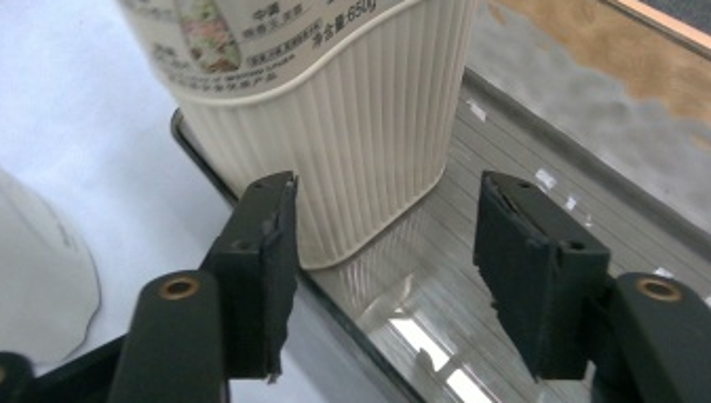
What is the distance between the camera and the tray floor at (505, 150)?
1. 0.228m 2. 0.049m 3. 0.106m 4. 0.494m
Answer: 1
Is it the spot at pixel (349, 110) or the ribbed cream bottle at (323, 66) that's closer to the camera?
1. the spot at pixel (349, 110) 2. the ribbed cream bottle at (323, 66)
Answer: 2
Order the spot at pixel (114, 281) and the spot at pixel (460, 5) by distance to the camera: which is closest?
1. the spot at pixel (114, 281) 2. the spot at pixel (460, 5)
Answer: 2
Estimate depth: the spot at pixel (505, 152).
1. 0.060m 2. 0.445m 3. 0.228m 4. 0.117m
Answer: 3
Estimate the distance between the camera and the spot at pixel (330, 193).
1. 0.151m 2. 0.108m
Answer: 1
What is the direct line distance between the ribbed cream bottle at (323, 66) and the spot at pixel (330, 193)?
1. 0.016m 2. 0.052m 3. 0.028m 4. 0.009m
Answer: 2
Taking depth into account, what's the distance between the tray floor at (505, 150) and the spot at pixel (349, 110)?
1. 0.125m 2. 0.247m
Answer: 1
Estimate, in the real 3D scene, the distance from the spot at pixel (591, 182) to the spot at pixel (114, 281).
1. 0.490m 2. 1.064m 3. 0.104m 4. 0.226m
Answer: 4
